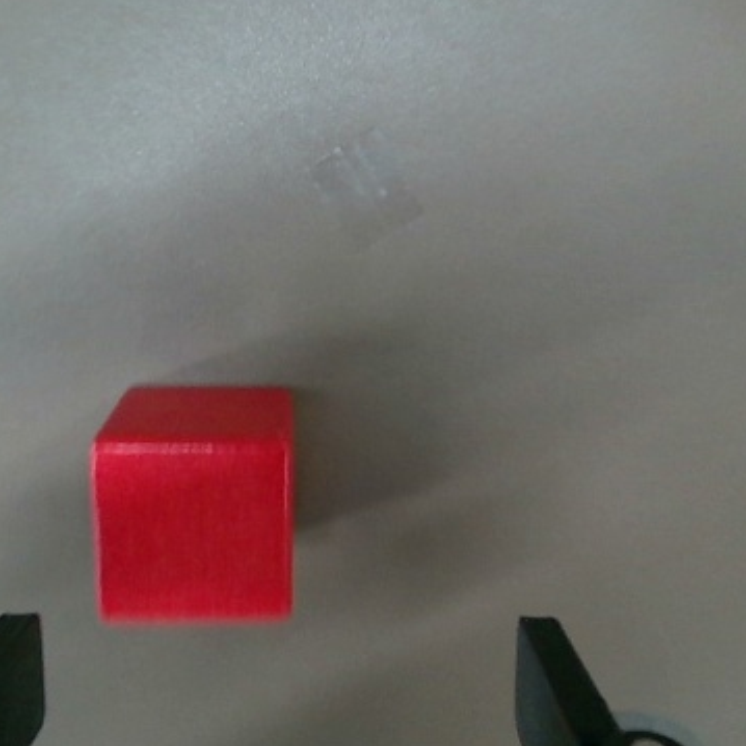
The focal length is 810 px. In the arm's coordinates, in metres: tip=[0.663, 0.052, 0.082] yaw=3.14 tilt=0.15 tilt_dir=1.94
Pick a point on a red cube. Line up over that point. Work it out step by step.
Red cube: at (192, 501)
Spot straight below the gripper: (282, 541)
Offset right in the picture ≈ -0.023 m
Offset up in the picture ≈ 0.011 m
Picture right, in the arm's axes = (cos(yaw), sin(yaw)) = (cos(3.14), sin(3.14)) = (-1.000, 0.002)
Picture up, in the arm's axes = (-sin(yaw), cos(yaw)) = (-0.002, -1.000)
Move = offset right * picture right + offset up * picture up = -0.023 * (-1.000, 0.002) + 0.011 * (-0.002, -1.000) = (0.023, -0.011) m
Target = tip + move = (0.663, 0.052) + (0.023, -0.011) = (0.686, 0.041) m
Length of the move = sqrt(0.023^2 + (-0.011)^2) = 0.025 m
Already lined up (within 0.02 m)? 0.025 >= 0.02, so no
